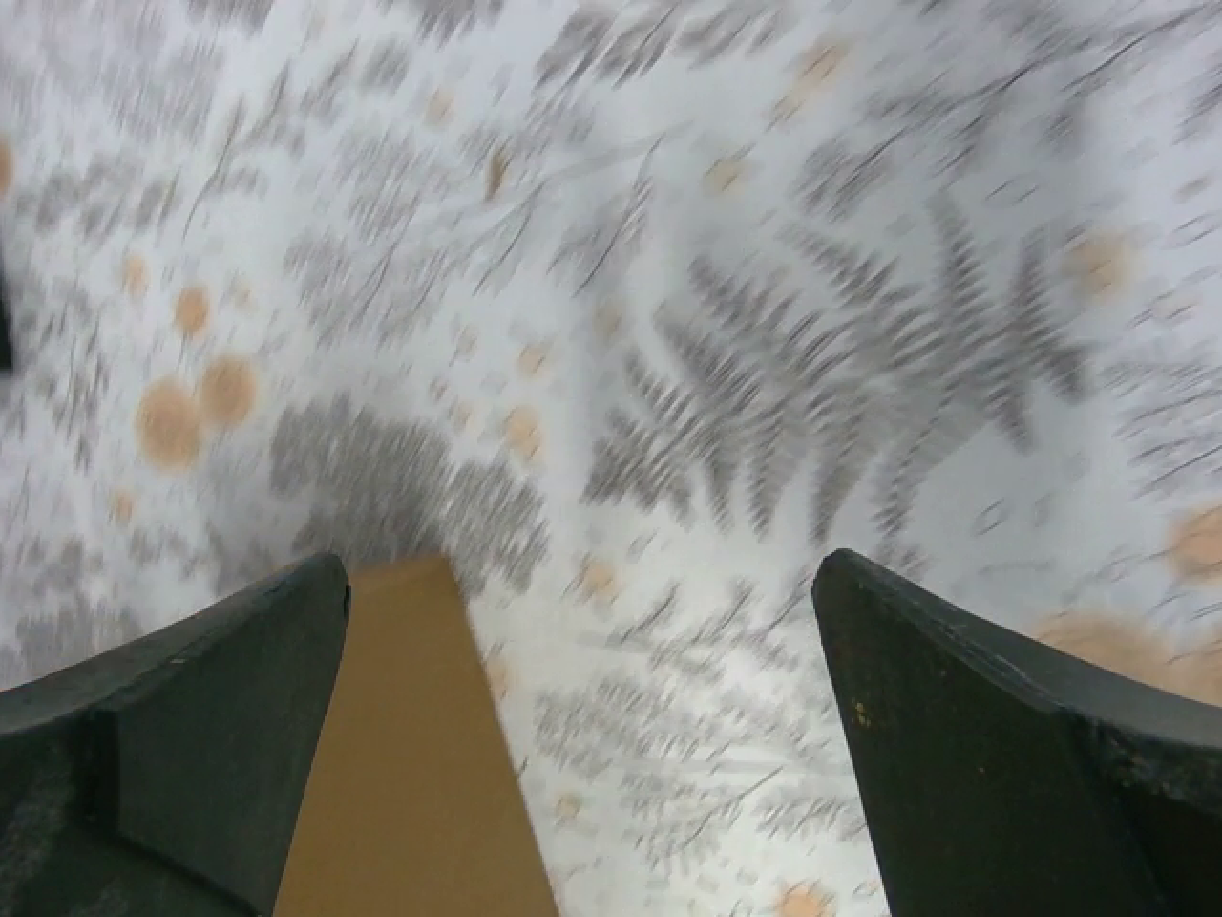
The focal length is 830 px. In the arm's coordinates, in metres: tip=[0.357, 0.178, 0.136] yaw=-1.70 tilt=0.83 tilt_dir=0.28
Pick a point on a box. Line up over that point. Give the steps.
Box: pixel (417, 845)
Spot straight below the gripper: (748, 474)
Offset right in the picture ≈ -0.094 m
Offset up in the picture ≈ -0.121 m
Picture right, in the arm's axes = (cos(yaw), sin(yaw)) = (cos(-1.70), sin(-1.70)) = (-0.129, -0.992)
Picture up, in the arm's axes = (-sin(yaw), cos(yaw)) = (0.992, -0.129)
Move = offset right × picture right + offset up × picture up = -0.094 × (-0.129, -0.992) + (-0.121) × (0.992, -0.129) = (-0.108, 0.109) m
New position = tip + move = (0.357, 0.178) + (-0.108, 0.109) = (0.249, 0.287) m
Distance to move = √((-0.108)² + 0.109²) = 0.153 m
Already lined up (within 0.02 m)? 0.153 ≥ 0.02, so no
